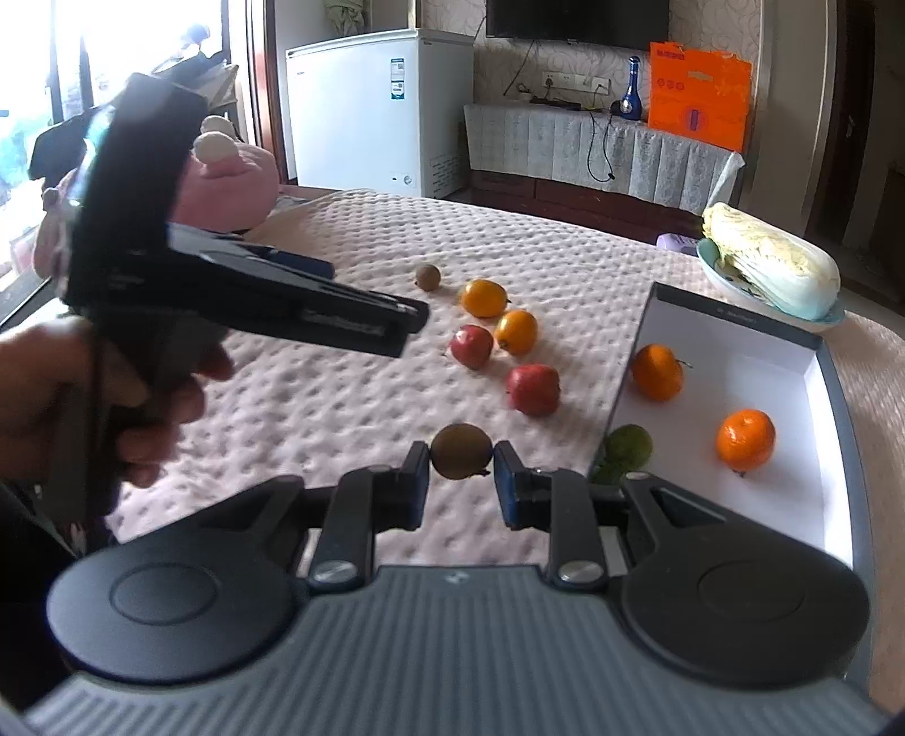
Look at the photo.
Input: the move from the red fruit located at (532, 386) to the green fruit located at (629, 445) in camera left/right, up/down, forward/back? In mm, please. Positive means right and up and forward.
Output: [49, -30, -41]
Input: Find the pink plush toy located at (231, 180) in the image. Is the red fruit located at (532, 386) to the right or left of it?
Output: right
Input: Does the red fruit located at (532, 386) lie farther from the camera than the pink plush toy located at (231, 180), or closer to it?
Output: closer
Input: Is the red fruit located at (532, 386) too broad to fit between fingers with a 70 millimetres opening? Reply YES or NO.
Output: NO
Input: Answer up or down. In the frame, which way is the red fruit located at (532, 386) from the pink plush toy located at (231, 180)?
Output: down
